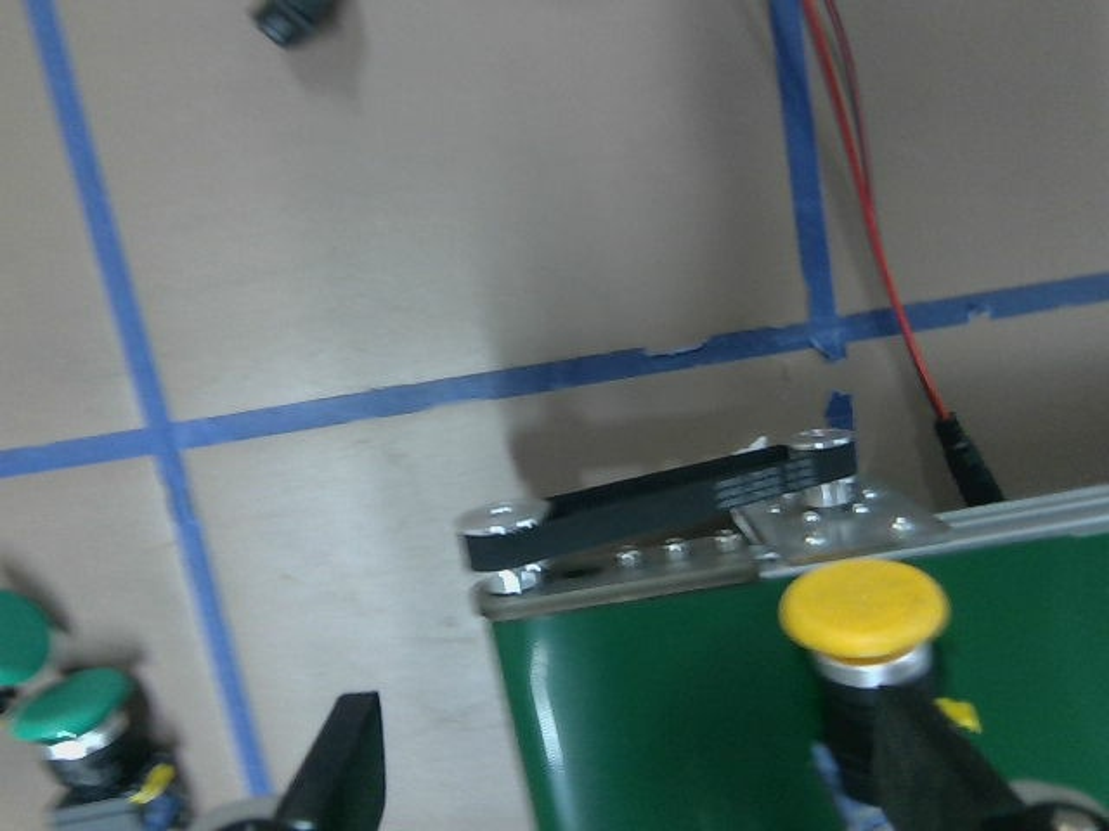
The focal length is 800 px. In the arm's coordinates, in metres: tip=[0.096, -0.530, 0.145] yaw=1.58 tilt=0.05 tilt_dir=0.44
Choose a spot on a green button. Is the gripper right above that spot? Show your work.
Green button: pixel (78, 702)
Spot straight below the gripper: (597, 573)
Gap right in the picture ≈ -0.193 m
Gap up in the picture ≈ -0.066 m
Picture right, in the arm's axes = (cos(yaw), sin(yaw)) = (cos(1.58), sin(1.58)) = (-0.009, 1.000)
Picture up, in the arm's axes = (-sin(yaw), cos(yaw)) = (-1.000, -0.009)
Move = gap right × picture right + gap up × picture up = -0.193 × (-0.009, 1.000) + (-0.066) × (-1.000, -0.009) = (0.068, -0.192) m
Goal = tip + move = (0.096, -0.530) + (0.068, -0.192) = (0.164, -0.722) m
Length of the move = √(0.068² + (-0.192)²) = 0.204 m
Lined up (within 0.02 m)? 0.204 ≥ 0.02, so no
